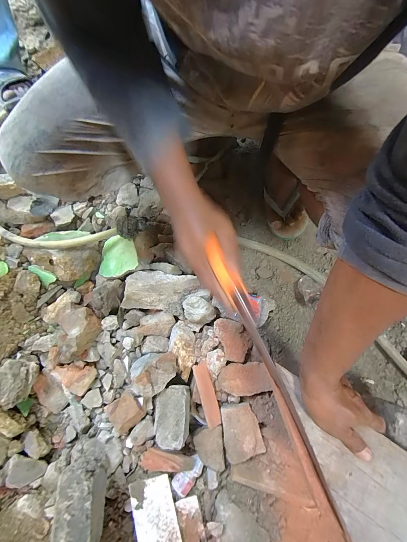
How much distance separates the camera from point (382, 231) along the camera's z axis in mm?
218

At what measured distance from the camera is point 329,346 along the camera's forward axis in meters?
0.294

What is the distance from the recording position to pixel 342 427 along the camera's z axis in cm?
32.9

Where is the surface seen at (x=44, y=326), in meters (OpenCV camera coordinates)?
(-0.425, 0.148, 0.664)

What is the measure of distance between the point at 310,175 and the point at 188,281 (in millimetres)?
362

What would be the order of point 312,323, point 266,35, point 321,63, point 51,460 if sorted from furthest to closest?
point 51,460
point 312,323
point 321,63
point 266,35

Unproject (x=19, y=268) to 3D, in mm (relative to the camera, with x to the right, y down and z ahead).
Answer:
(-512, -7, 691)

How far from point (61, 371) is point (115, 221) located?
1.360 ft

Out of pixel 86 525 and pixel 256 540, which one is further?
pixel 256 540

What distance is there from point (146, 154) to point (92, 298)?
1.473 ft

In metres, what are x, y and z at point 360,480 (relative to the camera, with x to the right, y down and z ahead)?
(0.219, 0.292, 0.347)

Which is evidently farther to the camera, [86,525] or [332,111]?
[86,525]

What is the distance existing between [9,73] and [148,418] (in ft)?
3.238

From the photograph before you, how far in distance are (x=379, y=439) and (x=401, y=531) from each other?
0.113 meters

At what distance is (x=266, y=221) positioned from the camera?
0.691 metres

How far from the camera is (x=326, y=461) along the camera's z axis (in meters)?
0.348

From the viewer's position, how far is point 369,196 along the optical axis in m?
0.233

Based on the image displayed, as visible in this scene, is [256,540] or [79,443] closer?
[256,540]

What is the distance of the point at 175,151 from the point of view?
12.92 inches

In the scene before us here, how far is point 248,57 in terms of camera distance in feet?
0.724

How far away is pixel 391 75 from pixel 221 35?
269mm

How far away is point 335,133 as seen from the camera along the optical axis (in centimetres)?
34.2

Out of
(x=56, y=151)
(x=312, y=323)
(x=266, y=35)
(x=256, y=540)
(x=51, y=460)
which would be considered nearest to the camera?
(x=266, y=35)
